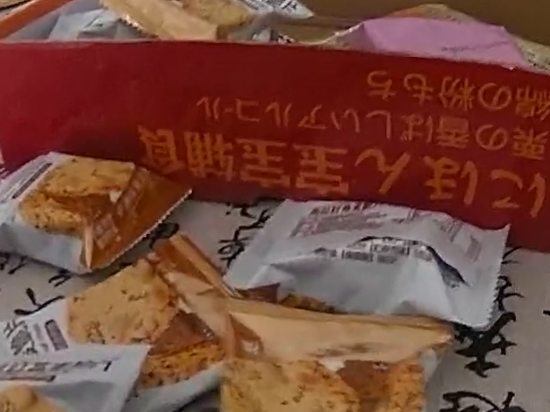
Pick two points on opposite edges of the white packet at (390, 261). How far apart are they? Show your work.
Actual span: about 7.8 cm
Opposite edges: (250, 244), (499, 275)
Apparent span = sqrt((499 - 250)^2 + (275 - 244)^2) = 251 px
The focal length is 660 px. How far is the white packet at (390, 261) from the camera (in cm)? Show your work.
Distance = focal length * actual span / apparent span = 660 * 7.8 / 251 = 20.5 cm
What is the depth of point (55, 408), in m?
0.139
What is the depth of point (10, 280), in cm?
21.5
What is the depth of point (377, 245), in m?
0.190
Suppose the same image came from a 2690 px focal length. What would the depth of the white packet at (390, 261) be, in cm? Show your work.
Distance = focal length * actual span / apparent span = 2690 * 7.8 / 251 = 83.6 cm
